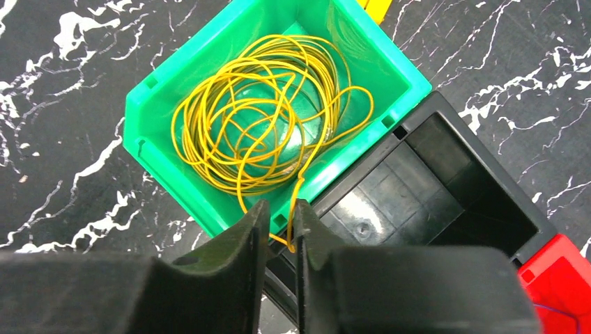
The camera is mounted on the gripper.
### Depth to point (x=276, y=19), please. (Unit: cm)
22 cm

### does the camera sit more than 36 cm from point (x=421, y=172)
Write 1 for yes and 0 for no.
0

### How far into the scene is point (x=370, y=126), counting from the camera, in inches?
7 in

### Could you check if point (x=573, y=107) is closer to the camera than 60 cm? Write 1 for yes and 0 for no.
1

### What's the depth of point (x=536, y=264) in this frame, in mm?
188 mm

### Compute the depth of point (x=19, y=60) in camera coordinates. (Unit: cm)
25 cm

